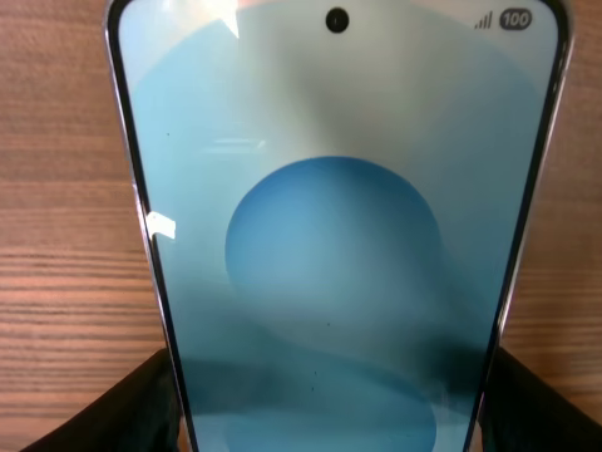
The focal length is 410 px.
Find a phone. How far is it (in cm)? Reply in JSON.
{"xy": [339, 119], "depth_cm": 6.7}
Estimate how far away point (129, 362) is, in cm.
23.0
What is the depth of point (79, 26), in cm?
16.2
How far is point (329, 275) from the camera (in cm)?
7.7
